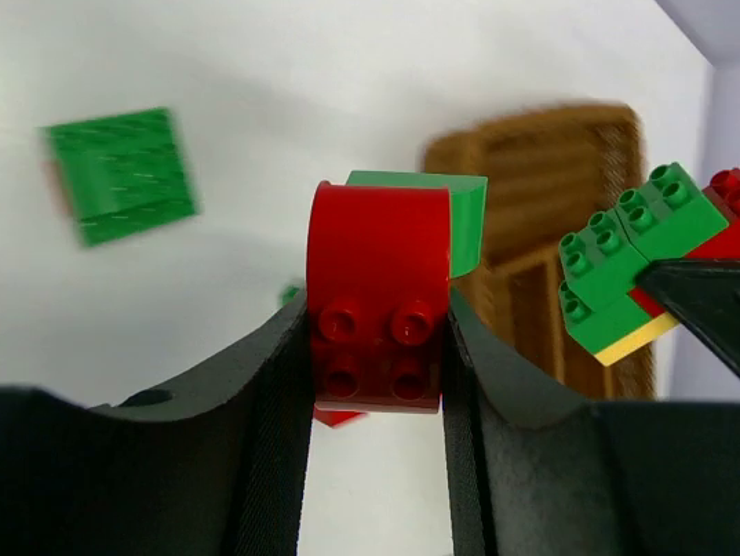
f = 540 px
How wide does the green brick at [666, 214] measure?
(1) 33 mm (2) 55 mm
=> 1
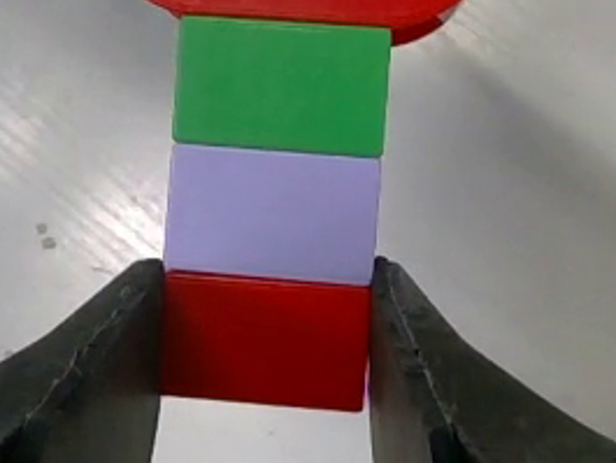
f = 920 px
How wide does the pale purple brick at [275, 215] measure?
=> 19 mm
